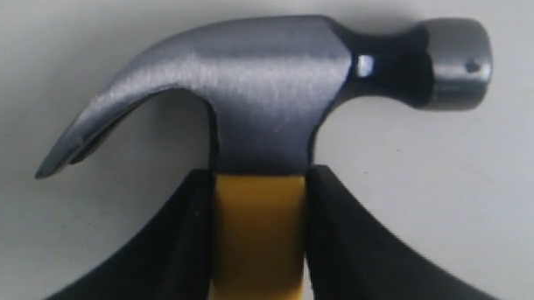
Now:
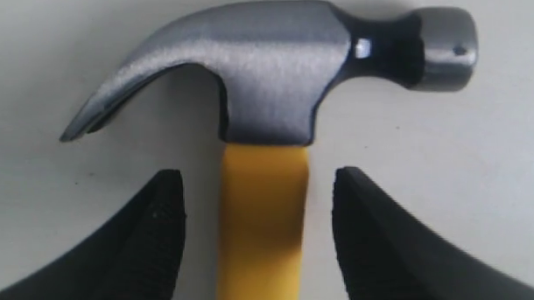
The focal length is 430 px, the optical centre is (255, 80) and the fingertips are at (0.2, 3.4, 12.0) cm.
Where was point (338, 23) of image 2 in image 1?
[337, 39]
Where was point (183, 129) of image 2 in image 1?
[171, 160]
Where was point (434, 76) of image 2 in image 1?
[445, 95]
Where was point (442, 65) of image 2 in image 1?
[453, 82]
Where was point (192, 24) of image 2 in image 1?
[176, 46]
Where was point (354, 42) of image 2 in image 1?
[355, 60]
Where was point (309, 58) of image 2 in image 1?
[305, 79]
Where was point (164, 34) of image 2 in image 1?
[146, 58]
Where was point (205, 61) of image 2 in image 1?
[192, 86]
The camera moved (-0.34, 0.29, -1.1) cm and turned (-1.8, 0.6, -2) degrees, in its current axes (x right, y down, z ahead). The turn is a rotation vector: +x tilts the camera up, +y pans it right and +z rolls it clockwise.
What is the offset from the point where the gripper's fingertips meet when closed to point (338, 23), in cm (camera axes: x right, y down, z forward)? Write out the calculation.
In image 1: (337, 39)
Lens distortion: small
Corrected for the turn = (337, 39) rotated by (1.8, -0.6, 2) degrees = (334, 28)
Parallax in y = 28 − 23 = 5 px, too small to triangulate
Depth by eye ≈ 10.5 cm
Right of the camera = (x − centre x) × depth / focal length = (338 − 255) × 10.5 / 430 = 2.0 cm
Down from the camera = (y − centre y) × depth / focal length = (23 − 80) × 10.5 / 430 = -1.4 cm
Offset = (right, down, depth) − fingertips = (2.0, -1.4, 10.5) − (0.2, 3.4, 12.0) = (1.8, -4.8, -1.5) cm
Between the fingers? no
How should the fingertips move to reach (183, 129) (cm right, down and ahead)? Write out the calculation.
In image 1: (171, 160)
Lens distortion: small
Corrected for the turn = (171, 160) rotated by (1.8, -0.6, 2) degrees = (164, 143)
Parallax in x = 164 − 183 = -19 px
Pixels from centre = 164 − 255 = -91 px
Depth = (focal length × move right − pixels from centre × move ahead) / parallax = (430 × (-0.34) − (-91) × (-1.1)) / (-19) = (-146.2 − 100.1) / (-19) = -246.3 / (-19) = 13.0 cm
Right of the camera = (x − centre x) × depth / focal length = (183 − 255) × 13.0 / 430 = -2.2 cm
Down from the camera = (y − centre y) × depth / focal length = (129 − 80) × 13.0 / 430 = 1.5 cm
Offset = (right, down, depth) − fingertips = (-2.2, 1.5, 13.0) − (0.2, 3.4, 12.0) = (-2.4, -1.9, 1.0) cm
Between the fingers? no
